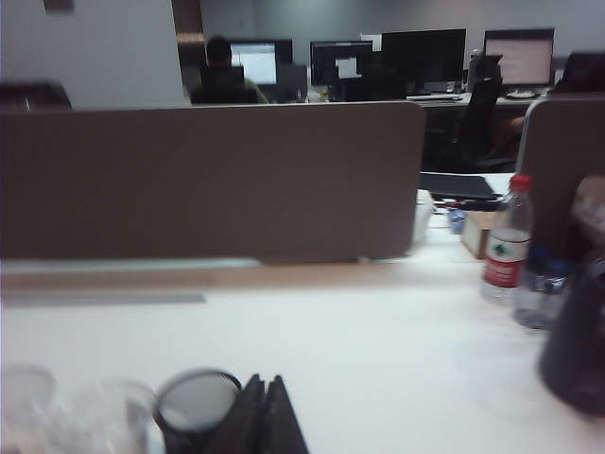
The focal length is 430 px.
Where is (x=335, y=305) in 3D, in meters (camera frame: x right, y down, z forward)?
(0.049, 0.145, 0.773)

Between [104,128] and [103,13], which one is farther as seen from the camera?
[103,13]

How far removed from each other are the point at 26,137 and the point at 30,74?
153.3 cm

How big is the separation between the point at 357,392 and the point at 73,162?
0.67 m

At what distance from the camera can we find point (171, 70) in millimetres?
2505

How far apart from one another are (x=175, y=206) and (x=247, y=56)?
367.9 centimetres

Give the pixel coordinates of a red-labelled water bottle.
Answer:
(503, 250)

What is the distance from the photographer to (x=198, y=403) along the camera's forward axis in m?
0.44

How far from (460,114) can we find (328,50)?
4.699ft

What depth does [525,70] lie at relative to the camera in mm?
4129

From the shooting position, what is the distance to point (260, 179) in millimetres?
848

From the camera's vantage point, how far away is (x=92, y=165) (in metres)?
0.83

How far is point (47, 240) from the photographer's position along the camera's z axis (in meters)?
0.89

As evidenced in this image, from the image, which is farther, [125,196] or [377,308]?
[125,196]

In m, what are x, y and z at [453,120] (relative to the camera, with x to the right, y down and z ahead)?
(1.213, -0.877, 3.600)

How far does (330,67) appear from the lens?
4.19m

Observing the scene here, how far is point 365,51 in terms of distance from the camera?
4137mm

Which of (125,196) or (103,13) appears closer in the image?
(125,196)
